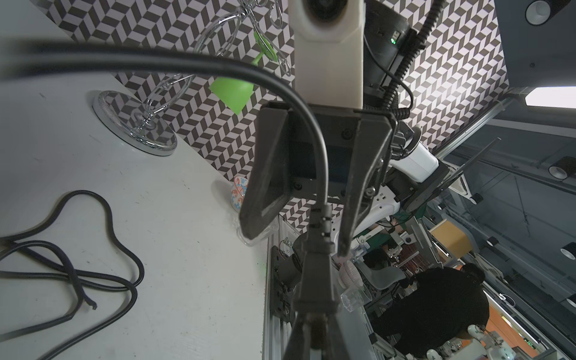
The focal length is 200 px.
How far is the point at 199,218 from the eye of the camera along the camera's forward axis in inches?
16.26

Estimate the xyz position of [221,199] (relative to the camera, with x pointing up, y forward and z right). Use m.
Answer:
(-0.019, 0.528, -0.218)

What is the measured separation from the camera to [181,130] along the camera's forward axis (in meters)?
0.60

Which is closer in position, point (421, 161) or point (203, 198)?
point (421, 161)

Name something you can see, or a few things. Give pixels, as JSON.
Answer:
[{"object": "black moulded plug", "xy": [314, 280]}]

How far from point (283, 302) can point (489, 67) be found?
90.4 cm

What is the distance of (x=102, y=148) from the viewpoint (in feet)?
1.07

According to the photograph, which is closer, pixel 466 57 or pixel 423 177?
pixel 423 177

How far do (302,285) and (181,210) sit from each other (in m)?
0.39

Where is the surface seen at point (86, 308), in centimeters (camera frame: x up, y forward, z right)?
(-10.8, 20.1, -21.9)

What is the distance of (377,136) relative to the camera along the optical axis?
0.381 feet

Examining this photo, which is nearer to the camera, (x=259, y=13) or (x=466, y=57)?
(x=259, y=13)

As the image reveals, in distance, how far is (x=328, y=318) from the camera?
7.1cm

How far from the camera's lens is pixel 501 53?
633 millimetres

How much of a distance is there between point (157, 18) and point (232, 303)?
66.3cm

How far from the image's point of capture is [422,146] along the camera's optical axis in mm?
365

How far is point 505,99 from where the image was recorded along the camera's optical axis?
0.69 m

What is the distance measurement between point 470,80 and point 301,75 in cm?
79.8
